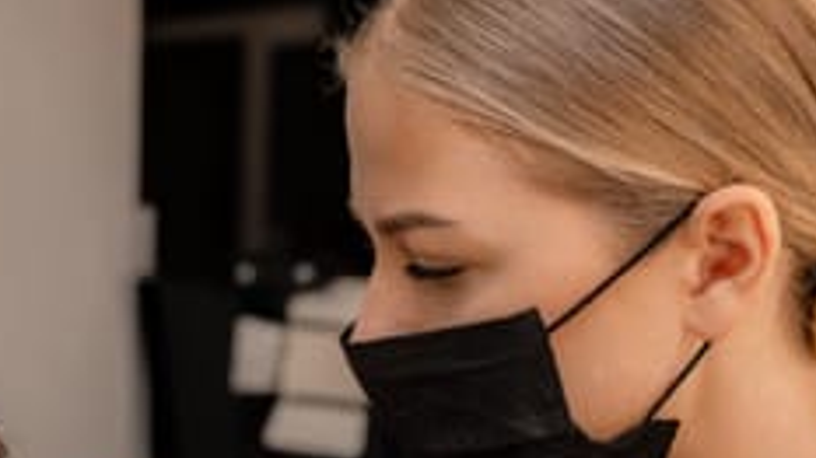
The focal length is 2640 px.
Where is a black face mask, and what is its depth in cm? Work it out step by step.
Pixel: (506, 410)
Opposite edges: (358, 382), (674, 435)
Size in pixels = sqrt((674 - 358)^2 + (435 - 382)^2) = 320 px
True size ≈ 12.5 cm
Depth = focal length * true size / size in pixels = 2640 * 12.5 / 320 = 103.1 cm
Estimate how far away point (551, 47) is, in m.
0.961
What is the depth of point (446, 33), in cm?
97.4
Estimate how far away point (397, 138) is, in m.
0.980
